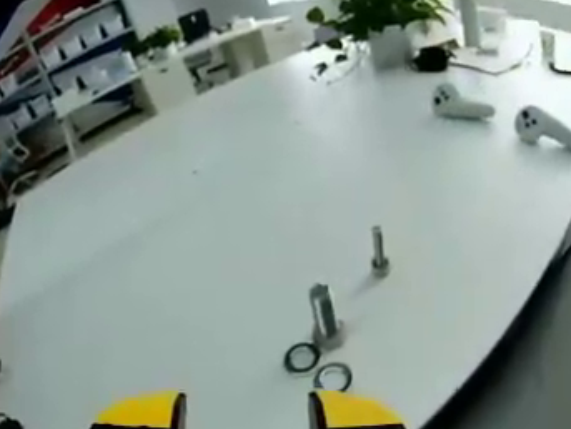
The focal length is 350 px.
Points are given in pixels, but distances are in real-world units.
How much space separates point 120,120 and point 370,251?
16.073 feet

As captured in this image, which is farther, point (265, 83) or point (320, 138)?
point (265, 83)

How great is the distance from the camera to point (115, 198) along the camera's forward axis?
2.286ft

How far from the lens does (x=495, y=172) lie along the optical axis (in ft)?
1.519

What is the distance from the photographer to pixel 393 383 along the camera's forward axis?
271 mm

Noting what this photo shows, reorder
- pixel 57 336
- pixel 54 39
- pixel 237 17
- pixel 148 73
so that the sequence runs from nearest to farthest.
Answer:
pixel 57 336 → pixel 148 73 → pixel 237 17 → pixel 54 39

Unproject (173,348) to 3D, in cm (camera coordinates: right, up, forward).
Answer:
(-12.0, -14.7, 35.3)

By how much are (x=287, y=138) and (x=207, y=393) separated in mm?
522

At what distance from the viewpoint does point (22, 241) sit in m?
0.680

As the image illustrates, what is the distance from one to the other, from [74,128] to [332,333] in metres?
5.058

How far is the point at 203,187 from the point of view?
2.060 feet

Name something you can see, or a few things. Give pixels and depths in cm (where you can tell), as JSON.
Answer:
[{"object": "thick metal post", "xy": [323, 316], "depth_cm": 29.4}, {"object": "thin threaded stud", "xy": [380, 250], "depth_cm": 35.3}, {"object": "paler ring", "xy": [333, 376]}, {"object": "dark ring", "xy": [303, 358]}]

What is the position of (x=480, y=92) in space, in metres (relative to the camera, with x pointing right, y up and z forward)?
(0.461, 0.287, 0.701)

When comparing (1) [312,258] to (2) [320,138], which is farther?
(2) [320,138]

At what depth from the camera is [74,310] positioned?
43.8 cm

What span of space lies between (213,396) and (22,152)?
473.2 centimetres

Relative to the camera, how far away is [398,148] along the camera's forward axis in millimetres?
571

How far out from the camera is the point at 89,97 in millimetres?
2383
